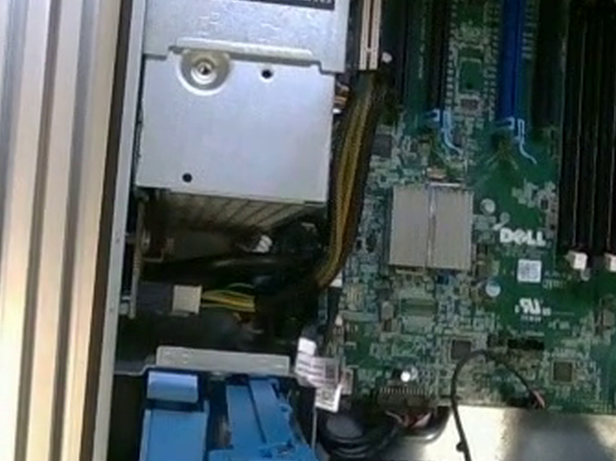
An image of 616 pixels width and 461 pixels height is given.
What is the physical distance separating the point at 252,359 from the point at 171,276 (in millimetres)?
71

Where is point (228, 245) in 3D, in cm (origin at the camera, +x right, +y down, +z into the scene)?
(-4.2, 0.8, 38.1)

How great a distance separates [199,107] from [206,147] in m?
0.013

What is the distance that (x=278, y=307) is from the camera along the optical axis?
311 millimetres

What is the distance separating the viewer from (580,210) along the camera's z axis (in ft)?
1.340

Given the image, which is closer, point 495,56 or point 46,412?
point 46,412

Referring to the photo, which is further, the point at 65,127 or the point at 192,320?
the point at 65,127

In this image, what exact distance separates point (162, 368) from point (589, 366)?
0.267m

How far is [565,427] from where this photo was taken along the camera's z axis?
419mm

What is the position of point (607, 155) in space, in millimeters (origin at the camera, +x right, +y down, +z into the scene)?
(161, -41, 415)

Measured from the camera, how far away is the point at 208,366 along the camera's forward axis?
0.234 meters

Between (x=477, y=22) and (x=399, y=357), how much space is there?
18.6 cm

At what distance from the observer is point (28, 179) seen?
1.245ft

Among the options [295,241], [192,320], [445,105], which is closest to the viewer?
[192,320]

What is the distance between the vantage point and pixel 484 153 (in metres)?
0.404

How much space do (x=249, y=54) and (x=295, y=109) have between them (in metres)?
0.023

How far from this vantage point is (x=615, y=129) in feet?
1.370

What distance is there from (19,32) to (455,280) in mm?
272

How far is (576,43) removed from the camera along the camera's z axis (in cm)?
41.6

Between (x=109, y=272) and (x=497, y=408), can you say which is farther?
(x=497, y=408)

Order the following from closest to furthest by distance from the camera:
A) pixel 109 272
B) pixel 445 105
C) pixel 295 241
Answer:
pixel 109 272 < pixel 295 241 < pixel 445 105

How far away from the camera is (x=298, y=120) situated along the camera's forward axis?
0.775 feet

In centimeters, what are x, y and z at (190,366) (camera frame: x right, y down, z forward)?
(-3.9, 4.5, 23.3)
